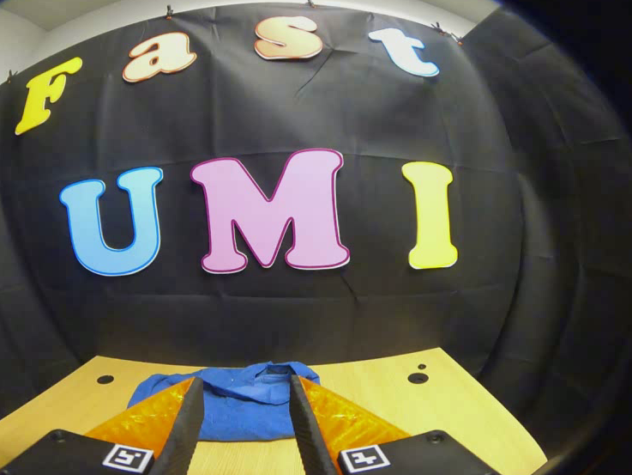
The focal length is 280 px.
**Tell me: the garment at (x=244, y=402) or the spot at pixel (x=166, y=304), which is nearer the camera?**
The garment at (x=244, y=402)

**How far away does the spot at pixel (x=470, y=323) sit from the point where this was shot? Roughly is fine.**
About 29 in

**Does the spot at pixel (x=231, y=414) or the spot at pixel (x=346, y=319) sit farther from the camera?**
The spot at pixel (x=346, y=319)

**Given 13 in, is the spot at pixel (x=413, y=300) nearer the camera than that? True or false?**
False

